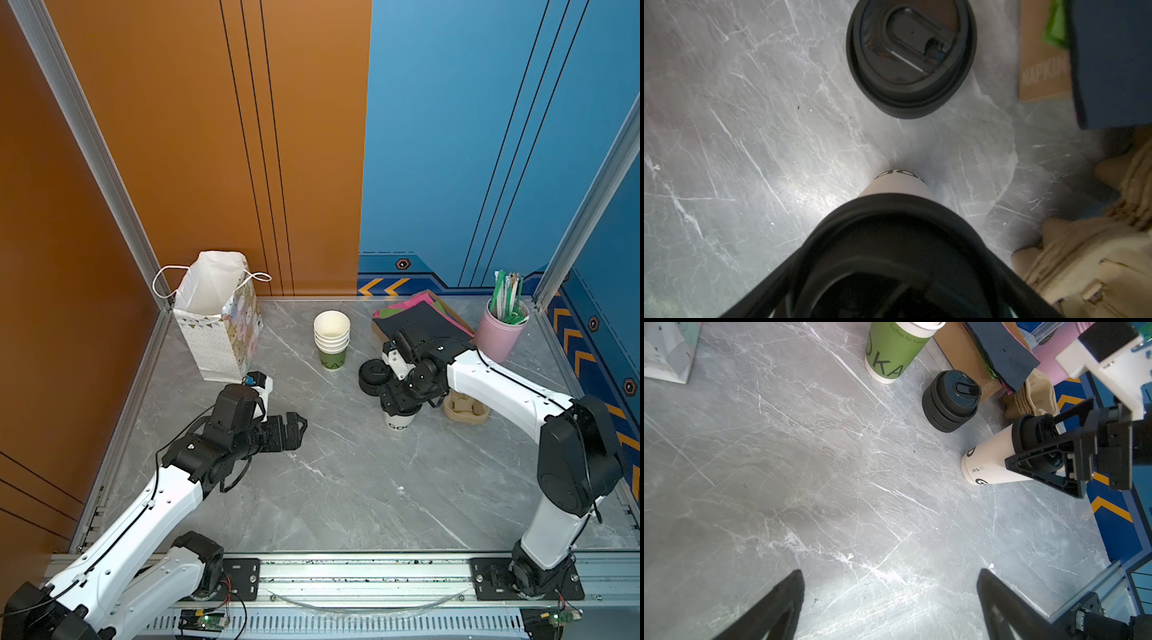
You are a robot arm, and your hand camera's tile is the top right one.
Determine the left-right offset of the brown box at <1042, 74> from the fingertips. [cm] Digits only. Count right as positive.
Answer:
11.1
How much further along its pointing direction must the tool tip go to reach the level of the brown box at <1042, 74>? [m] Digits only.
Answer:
0.076
